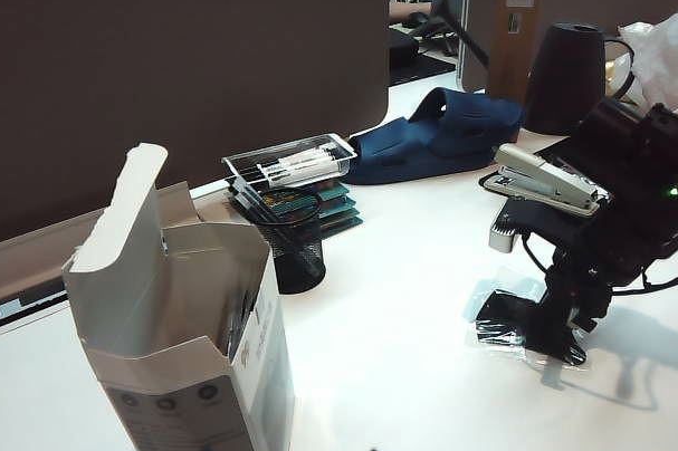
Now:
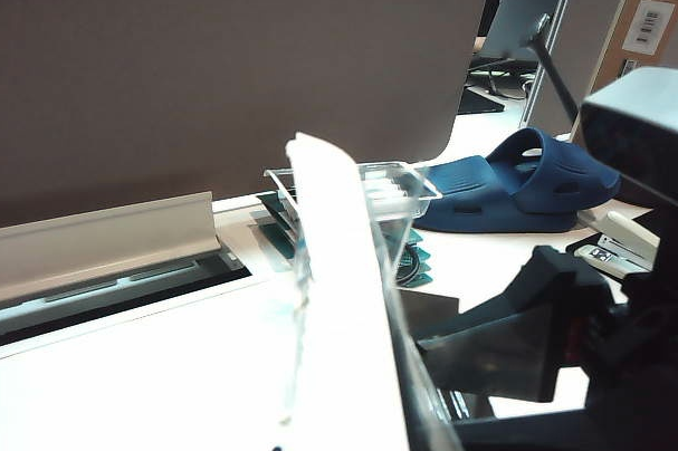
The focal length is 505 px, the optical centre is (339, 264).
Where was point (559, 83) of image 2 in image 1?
[470, 42]
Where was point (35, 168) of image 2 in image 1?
[54, 183]
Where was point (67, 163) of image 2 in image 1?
[76, 176]
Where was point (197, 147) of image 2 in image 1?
[169, 149]
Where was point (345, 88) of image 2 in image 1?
[280, 82]
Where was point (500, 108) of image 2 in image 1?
[452, 68]
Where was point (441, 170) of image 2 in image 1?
[371, 134]
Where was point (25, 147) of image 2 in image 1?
[44, 170]
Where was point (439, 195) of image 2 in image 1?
[355, 155]
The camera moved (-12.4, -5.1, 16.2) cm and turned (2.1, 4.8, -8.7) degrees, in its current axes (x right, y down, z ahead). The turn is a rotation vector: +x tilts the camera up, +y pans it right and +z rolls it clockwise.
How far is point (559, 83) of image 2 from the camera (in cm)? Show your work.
Match in image 1: (470, 42)
Lens distortion: small
With the camera's turn undone = (470, 42) rotated by (-2.1, -4.8, 8.7) degrees = (454, 86)
Shift in x = 454 - 559 = -105 px
Pixels from centre = 454 - 339 = 115 px
Depth = (focal length · move right - pixels from centre · move ahead) / shift = (505 · (-12.4) - 115 · 16.2) / (-105) = (-6262 - 1863) / (-105) = -8125 / (-105) = 77.4 cm
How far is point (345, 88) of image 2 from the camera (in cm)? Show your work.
Match in image 1: (280, 82)
Lens distortion: small
With the camera's turn undone = (280, 82) rotated by (-2.1, -4.8, 8.7) degrees = (265, 91)
Shift in x = 265 - 345 = -80 px
Pixels from centre = 265 - 339 = -74 px
Depth = (focal length · move right - pixels from centre · move ahead) / shift = (505 · (-12.4) - (-74) · 16.2) / (-80) = (-6262 - (-1198.8)) / (-80) = -5063.2 / (-80) = 63.3 cm
